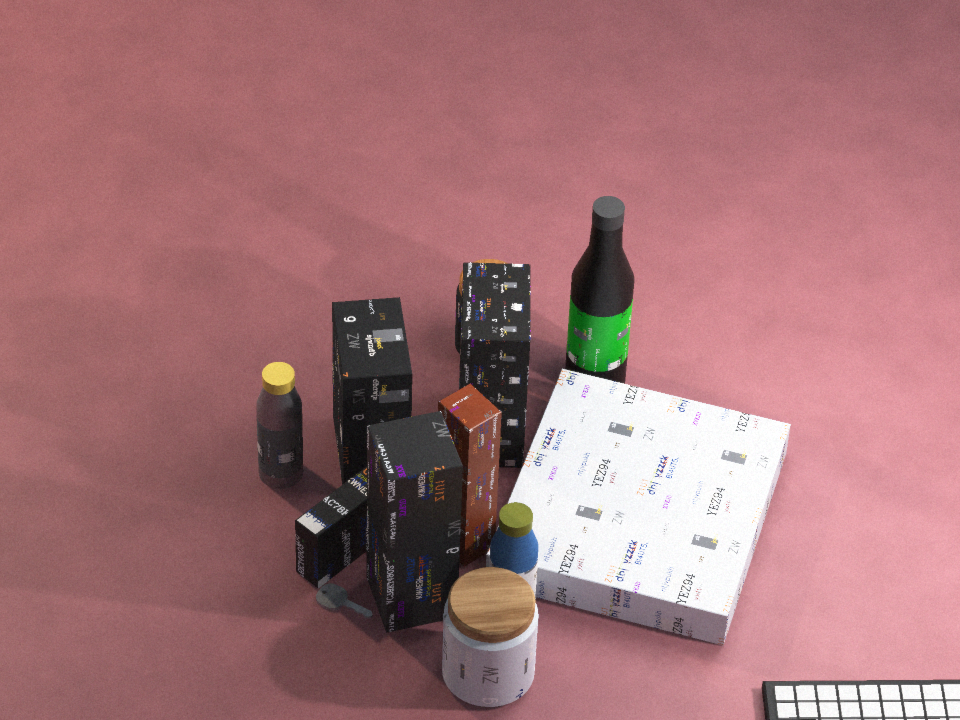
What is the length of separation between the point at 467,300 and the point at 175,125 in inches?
21.83

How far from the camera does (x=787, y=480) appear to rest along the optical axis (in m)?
2.962

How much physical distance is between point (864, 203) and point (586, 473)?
52.3 centimetres

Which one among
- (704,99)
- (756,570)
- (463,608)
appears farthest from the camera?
(704,99)

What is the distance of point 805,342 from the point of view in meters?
3.091

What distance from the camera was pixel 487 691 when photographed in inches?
107.91

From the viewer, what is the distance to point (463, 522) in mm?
2834

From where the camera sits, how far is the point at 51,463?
295.0 centimetres

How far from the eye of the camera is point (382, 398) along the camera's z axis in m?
2.845

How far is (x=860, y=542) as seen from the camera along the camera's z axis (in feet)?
9.550

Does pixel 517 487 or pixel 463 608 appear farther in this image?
pixel 517 487

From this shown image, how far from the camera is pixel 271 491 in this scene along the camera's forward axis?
293.4cm

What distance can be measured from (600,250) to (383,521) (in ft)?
1.186

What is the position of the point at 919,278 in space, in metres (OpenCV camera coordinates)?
(0.448, -0.083, 3.159)

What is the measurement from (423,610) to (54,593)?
1.117 feet

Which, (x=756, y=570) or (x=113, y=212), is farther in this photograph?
(x=113, y=212)

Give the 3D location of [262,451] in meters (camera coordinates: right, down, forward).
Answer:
(-0.204, 0.086, 2.909)
